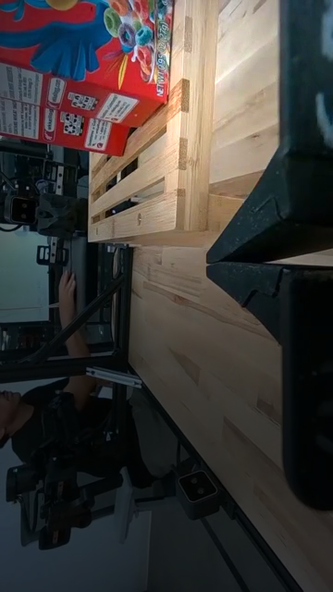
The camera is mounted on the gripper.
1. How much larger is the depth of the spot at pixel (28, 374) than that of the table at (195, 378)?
0.232 metres
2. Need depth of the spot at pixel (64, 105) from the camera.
0.158 metres
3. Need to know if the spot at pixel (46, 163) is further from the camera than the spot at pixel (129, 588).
Nope
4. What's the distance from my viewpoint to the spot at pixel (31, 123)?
0.184 metres
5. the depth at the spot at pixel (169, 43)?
0.150 metres
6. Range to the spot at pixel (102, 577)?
2.057 metres
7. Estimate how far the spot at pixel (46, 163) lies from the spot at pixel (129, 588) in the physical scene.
2.867 metres
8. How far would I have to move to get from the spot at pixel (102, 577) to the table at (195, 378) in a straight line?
2.474 metres
